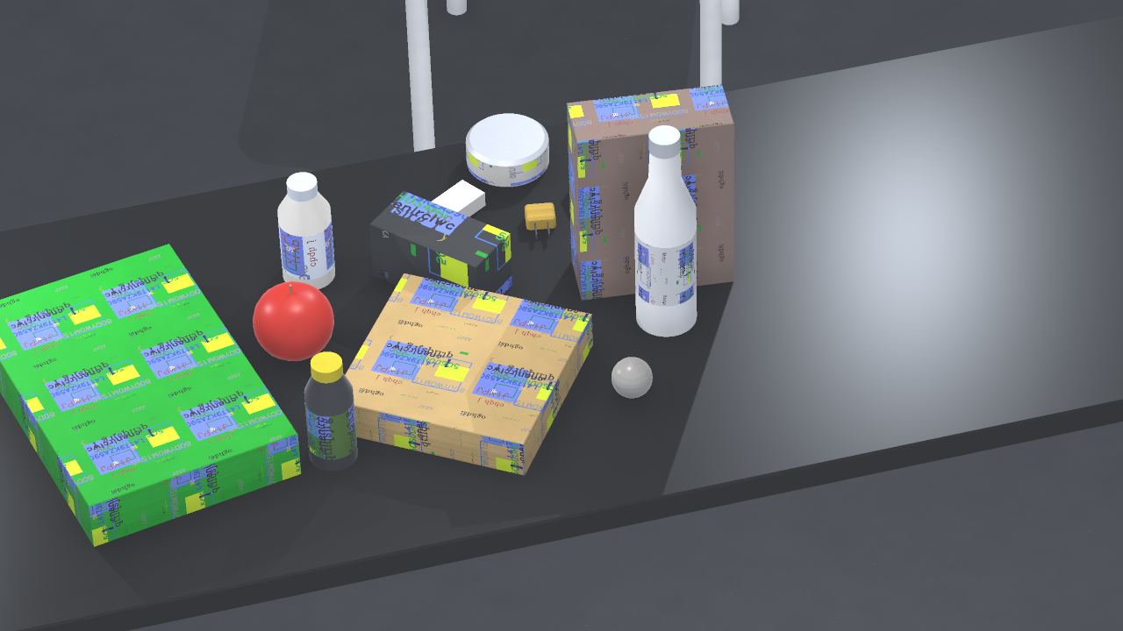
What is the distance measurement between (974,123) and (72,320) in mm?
967

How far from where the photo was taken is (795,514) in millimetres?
5491

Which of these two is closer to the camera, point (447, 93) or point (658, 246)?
point (658, 246)

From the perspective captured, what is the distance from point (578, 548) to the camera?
5456mm

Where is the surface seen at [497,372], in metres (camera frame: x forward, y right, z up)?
(4.314, -0.062, -0.054)

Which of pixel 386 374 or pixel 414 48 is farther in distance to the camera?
pixel 414 48

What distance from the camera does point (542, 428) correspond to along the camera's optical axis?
4.289m

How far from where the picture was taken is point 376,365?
170.25 inches

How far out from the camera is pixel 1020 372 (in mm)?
4358

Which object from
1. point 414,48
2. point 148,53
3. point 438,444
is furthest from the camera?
point 148,53

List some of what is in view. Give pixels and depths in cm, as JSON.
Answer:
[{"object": "bottle", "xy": [305, 233], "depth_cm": 442.3}]

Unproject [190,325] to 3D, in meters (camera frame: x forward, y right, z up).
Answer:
(4.358, -0.360, -0.010)

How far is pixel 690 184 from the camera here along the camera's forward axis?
4.375m

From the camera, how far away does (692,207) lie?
4.330 metres

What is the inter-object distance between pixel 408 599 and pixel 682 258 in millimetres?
1162

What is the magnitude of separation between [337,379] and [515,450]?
0.599ft

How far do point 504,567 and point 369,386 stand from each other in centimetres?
116.2

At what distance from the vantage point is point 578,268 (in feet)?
14.573
